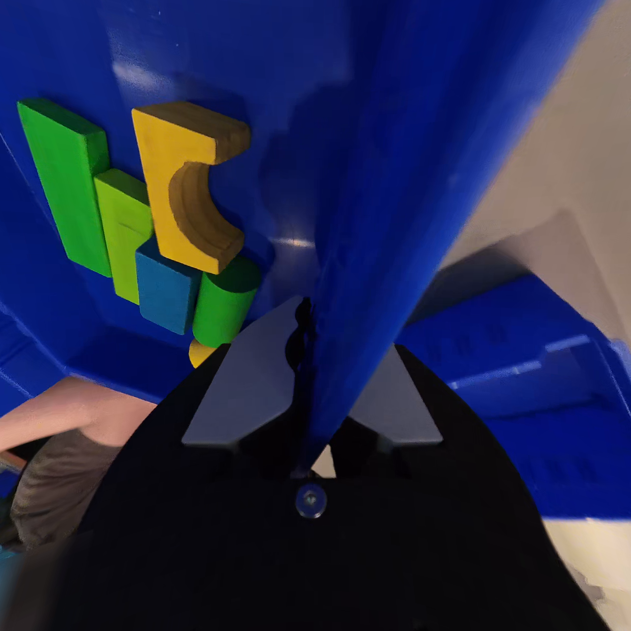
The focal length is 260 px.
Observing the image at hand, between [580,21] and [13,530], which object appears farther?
[13,530]

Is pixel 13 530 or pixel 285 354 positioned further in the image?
pixel 13 530

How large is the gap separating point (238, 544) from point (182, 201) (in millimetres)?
123

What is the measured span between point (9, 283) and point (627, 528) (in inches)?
30.70

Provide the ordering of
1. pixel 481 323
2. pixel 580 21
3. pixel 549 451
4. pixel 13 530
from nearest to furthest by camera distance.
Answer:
pixel 580 21, pixel 481 323, pixel 549 451, pixel 13 530

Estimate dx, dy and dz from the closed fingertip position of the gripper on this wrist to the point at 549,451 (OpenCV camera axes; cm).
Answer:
(25.3, 15.2, 13.9)

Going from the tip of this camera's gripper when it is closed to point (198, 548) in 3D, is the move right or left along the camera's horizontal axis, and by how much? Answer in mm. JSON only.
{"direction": "left", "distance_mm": 18}

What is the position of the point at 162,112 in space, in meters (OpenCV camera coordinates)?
(-0.053, -0.071, 0.092)

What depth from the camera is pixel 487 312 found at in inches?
8.57

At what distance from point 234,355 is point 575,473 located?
359 mm

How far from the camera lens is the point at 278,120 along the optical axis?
10.7cm

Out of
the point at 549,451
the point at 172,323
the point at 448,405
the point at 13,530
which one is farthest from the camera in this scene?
the point at 13,530

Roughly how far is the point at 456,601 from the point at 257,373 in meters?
0.064

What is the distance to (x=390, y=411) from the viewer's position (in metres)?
0.072

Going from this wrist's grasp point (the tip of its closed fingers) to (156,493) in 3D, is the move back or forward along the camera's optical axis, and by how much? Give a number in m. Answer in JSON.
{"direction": "back", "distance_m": 0.090}

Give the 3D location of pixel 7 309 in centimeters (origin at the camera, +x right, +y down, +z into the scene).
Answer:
(-19.6, -0.4, 16.9)

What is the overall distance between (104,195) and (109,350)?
15.5cm

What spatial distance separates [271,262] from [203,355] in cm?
8.3

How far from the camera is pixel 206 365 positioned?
0.285 feet

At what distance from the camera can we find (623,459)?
0.245 metres

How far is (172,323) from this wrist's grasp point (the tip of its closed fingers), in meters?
0.092

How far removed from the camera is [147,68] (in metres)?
0.104

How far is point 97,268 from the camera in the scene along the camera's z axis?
0.553 ft

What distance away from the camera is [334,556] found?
0.043 meters

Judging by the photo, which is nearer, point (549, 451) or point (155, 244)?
point (155, 244)

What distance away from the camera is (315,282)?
0.505ft

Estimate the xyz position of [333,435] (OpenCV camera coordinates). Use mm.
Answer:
(5, 33, 73)
